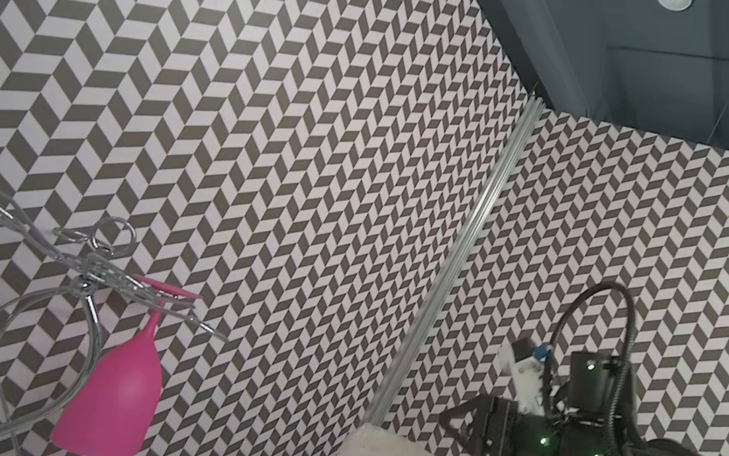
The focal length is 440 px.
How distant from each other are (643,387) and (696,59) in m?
2.546

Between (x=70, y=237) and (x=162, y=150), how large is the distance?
0.423 ft

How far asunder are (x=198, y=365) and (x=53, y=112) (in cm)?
36.2

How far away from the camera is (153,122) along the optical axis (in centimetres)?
55.3

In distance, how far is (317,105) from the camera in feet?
2.182

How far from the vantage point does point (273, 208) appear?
67.9 cm

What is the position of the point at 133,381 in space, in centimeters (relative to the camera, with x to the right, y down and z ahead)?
(-23.8, 15.3, 51.5)

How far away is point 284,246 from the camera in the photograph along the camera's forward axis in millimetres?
712

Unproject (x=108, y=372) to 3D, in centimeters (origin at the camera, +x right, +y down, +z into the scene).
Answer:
(-25.8, 14.1, 50.8)

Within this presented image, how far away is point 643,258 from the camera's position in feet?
2.379

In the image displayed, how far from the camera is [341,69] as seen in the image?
2.191ft

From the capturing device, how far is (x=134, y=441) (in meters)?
0.525

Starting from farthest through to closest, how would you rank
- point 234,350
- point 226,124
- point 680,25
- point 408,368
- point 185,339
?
point 680,25, point 408,368, point 234,350, point 185,339, point 226,124

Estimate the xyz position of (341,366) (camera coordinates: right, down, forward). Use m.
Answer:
(-0.035, 0.250, 0.867)

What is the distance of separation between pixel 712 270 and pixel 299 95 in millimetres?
696

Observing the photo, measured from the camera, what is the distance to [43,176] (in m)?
0.514

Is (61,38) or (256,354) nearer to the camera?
(61,38)

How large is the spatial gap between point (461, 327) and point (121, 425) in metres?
0.607

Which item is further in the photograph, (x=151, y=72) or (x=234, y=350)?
(x=234, y=350)

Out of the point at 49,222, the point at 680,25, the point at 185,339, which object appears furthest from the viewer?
the point at 680,25

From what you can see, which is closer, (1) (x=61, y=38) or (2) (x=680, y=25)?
(1) (x=61, y=38)

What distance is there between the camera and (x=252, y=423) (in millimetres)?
785

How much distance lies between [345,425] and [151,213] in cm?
56.6
